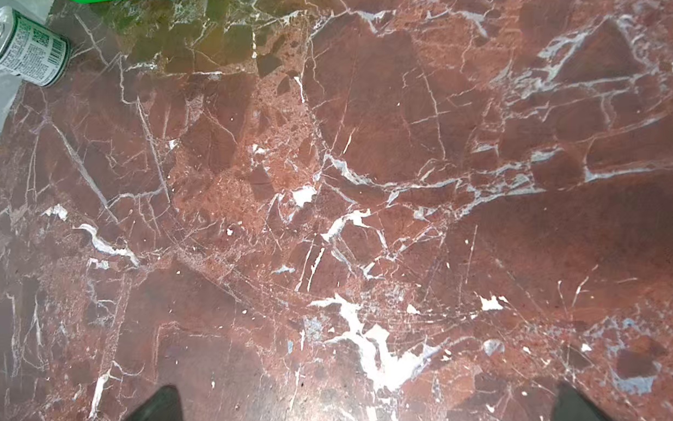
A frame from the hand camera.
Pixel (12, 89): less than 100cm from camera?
yes

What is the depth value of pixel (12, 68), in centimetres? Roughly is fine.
about 49cm

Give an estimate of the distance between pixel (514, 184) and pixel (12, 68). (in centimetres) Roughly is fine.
about 60cm

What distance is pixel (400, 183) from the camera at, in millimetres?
about 258mm

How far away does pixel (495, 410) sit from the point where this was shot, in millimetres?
about 207mm

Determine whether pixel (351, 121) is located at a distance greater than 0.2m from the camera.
yes

